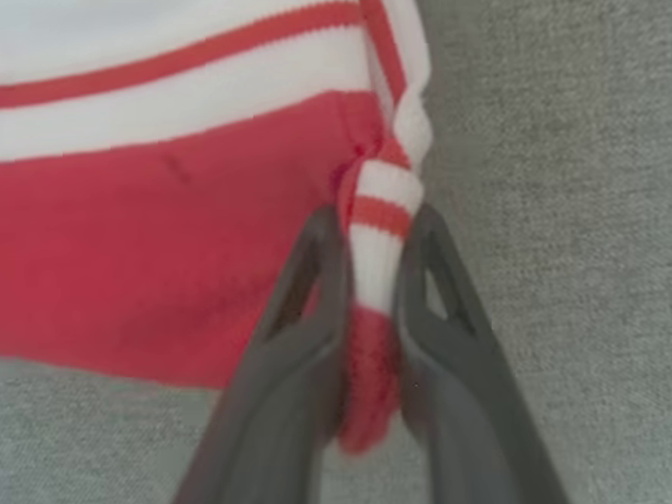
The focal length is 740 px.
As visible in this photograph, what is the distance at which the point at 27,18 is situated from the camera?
12.3 cm

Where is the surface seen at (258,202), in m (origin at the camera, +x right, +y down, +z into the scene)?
(-0.012, -0.008, 0.120)

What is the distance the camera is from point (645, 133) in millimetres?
117

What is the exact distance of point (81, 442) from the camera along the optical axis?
0.15 meters

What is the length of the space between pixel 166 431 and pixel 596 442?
0.274ft

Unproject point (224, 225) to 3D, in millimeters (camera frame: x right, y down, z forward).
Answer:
(-18, -5, 122)

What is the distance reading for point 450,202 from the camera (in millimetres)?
126

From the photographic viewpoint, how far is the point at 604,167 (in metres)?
0.12

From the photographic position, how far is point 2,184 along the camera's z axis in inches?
4.97

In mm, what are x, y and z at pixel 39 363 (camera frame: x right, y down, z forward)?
(-57, 21, 148)

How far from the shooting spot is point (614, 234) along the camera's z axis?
12.3cm

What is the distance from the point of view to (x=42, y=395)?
0.15 meters

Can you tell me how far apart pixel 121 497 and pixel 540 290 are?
0.312ft

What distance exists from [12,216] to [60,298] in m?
0.02

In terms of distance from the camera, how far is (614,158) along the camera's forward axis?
119 millimetres

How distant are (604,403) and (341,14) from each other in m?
0.08
